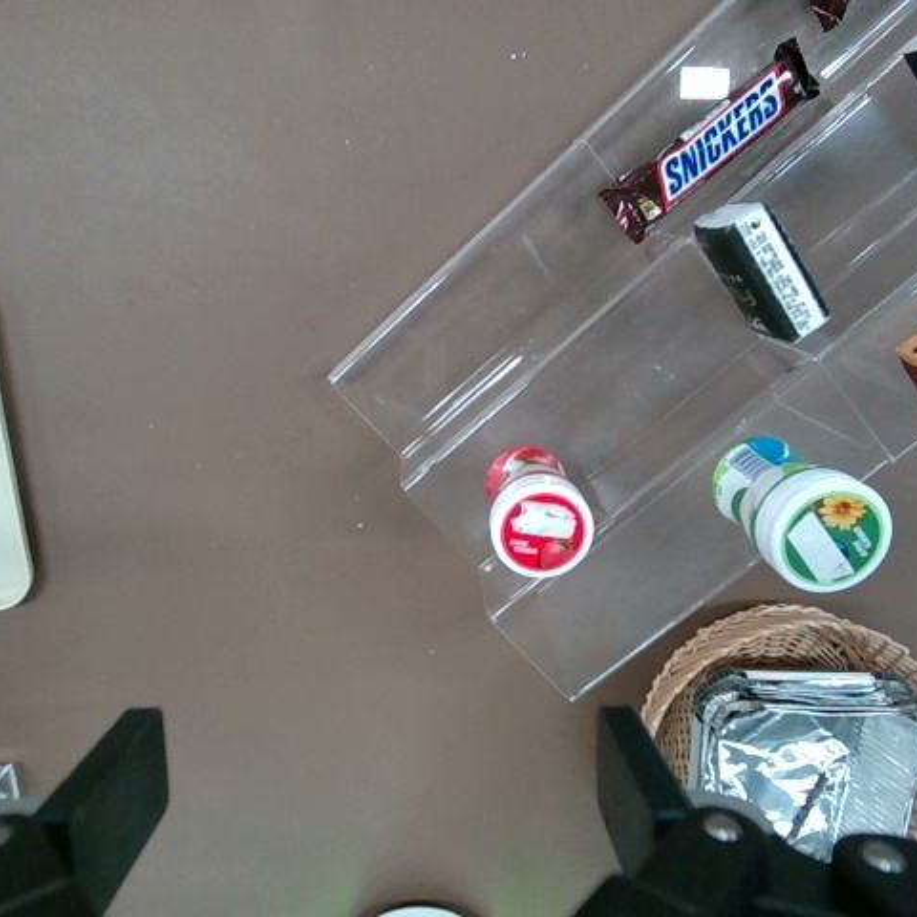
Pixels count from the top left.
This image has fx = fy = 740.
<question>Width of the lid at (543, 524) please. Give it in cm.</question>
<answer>5.5 cm</answer>
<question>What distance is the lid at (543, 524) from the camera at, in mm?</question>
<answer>392 mm</answer>
